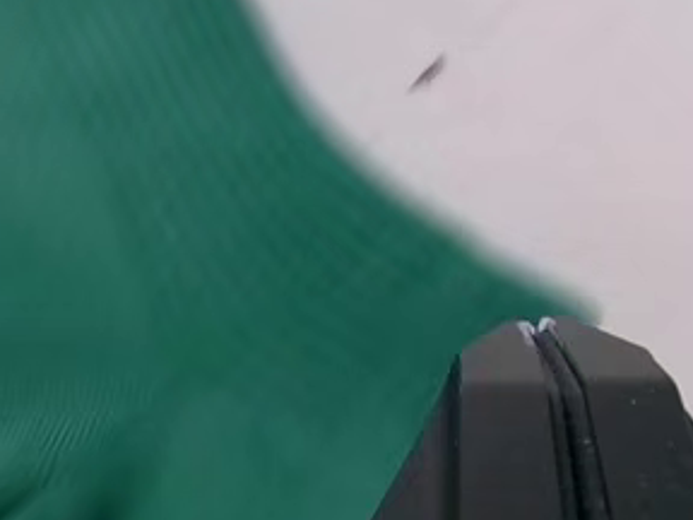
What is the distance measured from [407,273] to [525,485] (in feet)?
0.287

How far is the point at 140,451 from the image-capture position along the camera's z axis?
0.142 m

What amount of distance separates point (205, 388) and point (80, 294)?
28 mm

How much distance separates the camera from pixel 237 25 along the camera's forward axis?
0.605 ft

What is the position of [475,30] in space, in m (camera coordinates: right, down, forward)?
(0.025, -0.045, 0.185)

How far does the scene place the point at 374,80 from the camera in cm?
18.0

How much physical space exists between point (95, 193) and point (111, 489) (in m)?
0.053

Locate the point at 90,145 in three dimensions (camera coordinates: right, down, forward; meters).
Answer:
(-0.044, -0.020, 0.172)

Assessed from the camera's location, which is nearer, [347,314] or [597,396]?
[597,396]

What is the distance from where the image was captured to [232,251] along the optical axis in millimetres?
155

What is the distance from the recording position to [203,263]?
155 mm

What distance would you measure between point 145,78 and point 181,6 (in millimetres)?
19

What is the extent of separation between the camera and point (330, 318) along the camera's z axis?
147mm

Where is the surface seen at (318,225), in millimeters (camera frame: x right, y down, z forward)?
(-4, -6, 156)

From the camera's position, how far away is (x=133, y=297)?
0.155 metres

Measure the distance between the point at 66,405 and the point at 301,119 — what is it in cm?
6.3

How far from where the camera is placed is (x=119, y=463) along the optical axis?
0.462 feet

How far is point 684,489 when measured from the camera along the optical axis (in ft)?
0.210
